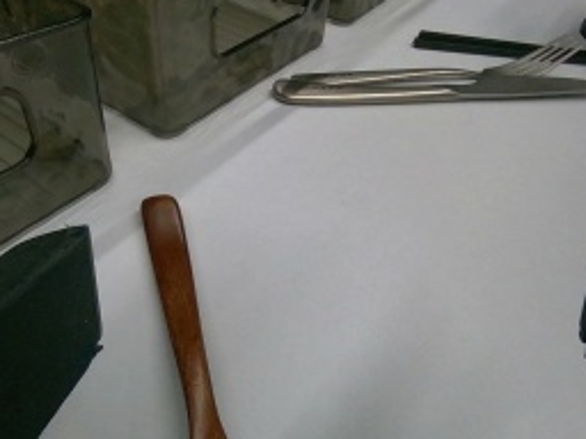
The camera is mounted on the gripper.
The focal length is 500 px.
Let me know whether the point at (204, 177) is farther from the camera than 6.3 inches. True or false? true
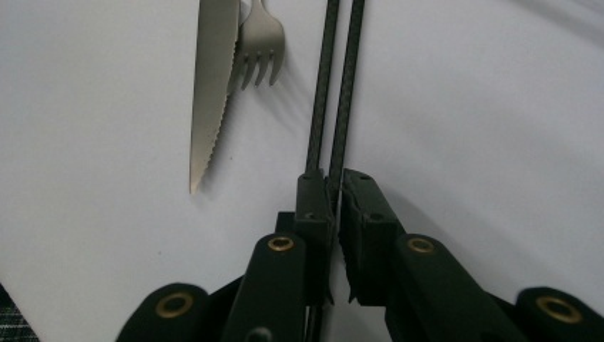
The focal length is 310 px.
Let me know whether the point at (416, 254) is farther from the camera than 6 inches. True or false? false
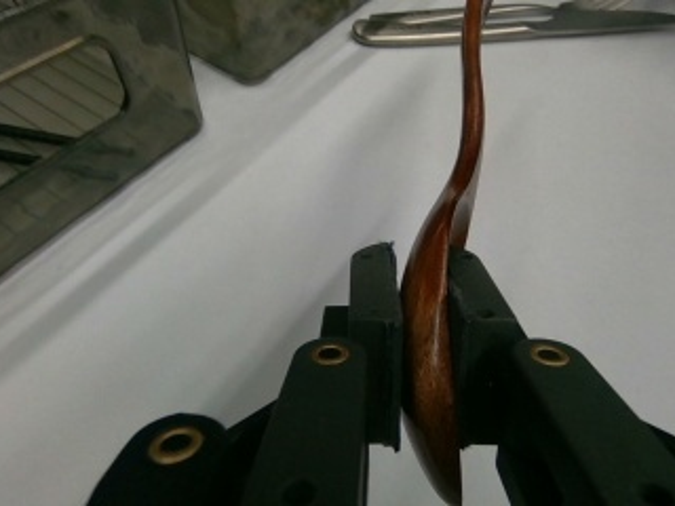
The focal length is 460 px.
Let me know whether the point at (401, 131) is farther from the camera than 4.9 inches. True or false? true
